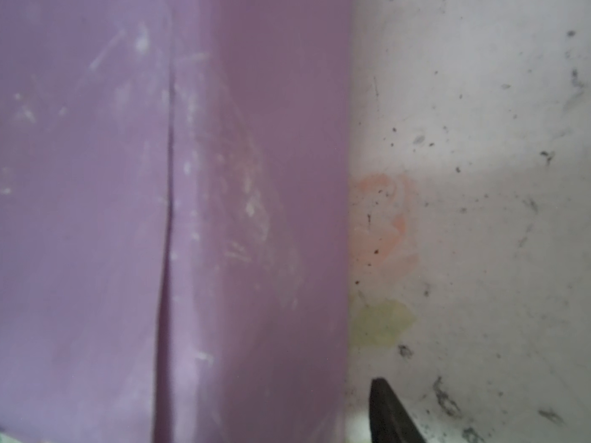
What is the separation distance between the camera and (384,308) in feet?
0.37

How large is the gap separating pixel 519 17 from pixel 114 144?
0.458 feet

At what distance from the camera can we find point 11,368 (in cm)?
8.3

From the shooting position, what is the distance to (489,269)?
0.10 m

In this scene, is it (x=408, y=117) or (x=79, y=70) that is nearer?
(x=79, y=70)

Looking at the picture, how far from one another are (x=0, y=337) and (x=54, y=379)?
2.7cm

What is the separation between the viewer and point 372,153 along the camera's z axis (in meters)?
0.12

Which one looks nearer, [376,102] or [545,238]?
[545,238]

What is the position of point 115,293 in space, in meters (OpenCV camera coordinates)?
(-0.042, 0.016, 0.070)

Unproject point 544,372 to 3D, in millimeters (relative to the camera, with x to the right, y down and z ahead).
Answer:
(88, 50, 90)

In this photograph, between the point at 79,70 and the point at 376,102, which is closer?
the point at 79,70

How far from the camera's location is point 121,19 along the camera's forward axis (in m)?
0.07

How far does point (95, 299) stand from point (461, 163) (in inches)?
4.84

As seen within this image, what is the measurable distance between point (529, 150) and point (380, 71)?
6.4cm

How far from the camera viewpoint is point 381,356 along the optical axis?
0.11m

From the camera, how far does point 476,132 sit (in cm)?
10.4

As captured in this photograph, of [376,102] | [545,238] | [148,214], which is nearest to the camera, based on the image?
[148,214]

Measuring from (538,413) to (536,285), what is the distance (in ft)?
0.14

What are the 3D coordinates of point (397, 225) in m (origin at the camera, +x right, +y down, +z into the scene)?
(0.042, 0.002, 0.112)

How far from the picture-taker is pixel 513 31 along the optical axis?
0.10 m

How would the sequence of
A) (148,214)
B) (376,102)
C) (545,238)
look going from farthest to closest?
(376,102) → (545,238) → (148,214)

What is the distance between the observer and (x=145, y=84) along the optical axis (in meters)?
0.07
